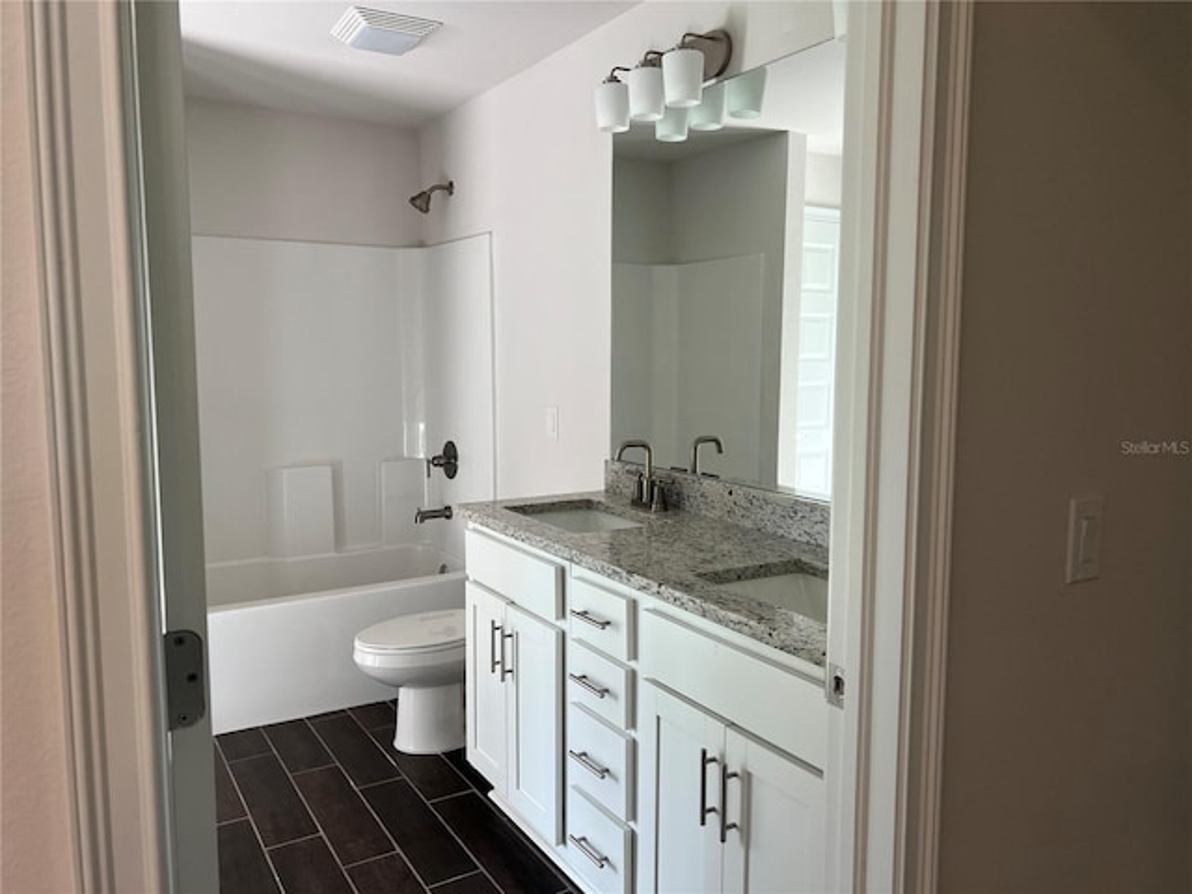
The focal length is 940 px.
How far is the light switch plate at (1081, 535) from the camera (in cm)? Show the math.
Opposite edges: (1086, 496), (1082, 582)
Actual span ≈ 12.2 cm
Span in the image = √((1086 − 1082)² + (582 − 496)²) = 86 px
Distance from the camera = focal length × actual span ÷ span in the image = 940 × 12.2 ÷ 86 = 133.3 cm
